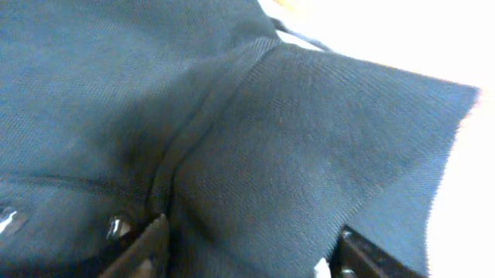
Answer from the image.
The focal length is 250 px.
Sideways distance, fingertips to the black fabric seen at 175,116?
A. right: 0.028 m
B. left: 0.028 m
B

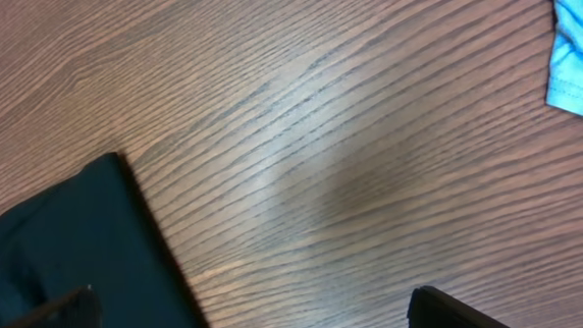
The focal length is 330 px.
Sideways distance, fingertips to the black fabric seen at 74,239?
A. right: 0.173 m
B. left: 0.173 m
B

